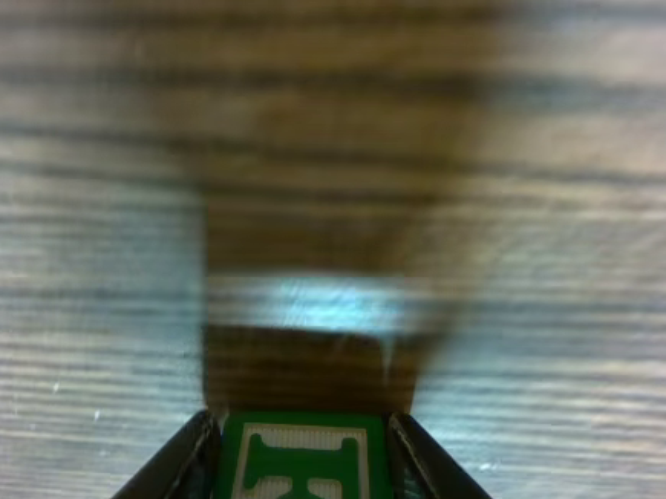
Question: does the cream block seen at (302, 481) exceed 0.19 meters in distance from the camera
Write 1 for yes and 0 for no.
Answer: 0

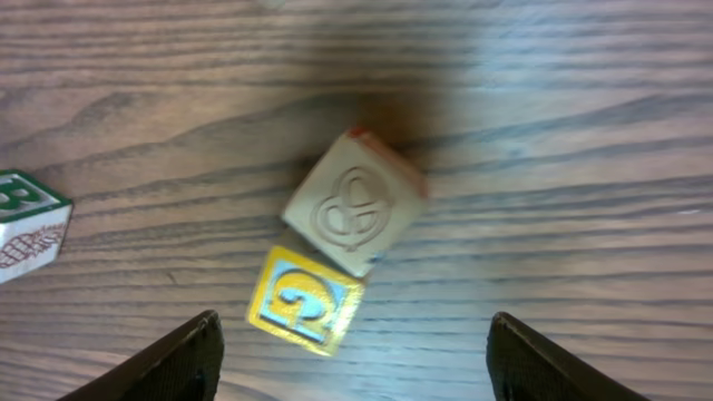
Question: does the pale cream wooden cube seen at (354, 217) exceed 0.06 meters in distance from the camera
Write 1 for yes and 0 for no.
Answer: 1

